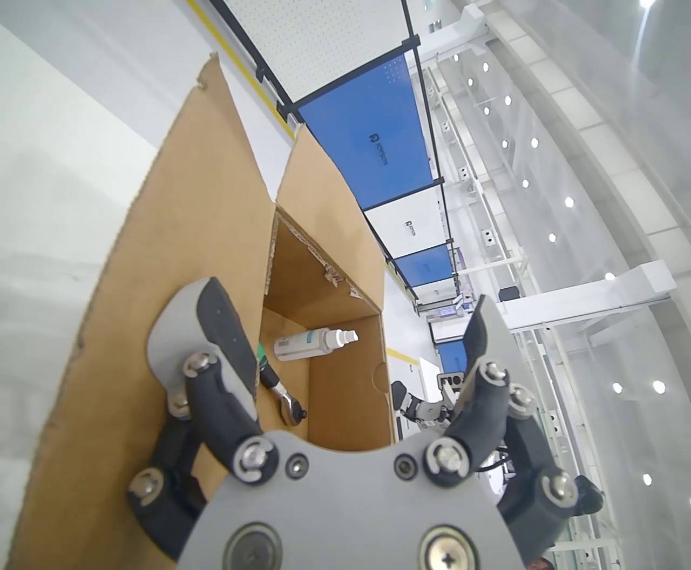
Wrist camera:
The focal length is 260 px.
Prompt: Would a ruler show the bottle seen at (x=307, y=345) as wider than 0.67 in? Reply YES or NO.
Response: YES

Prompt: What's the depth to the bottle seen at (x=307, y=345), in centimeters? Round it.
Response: 38

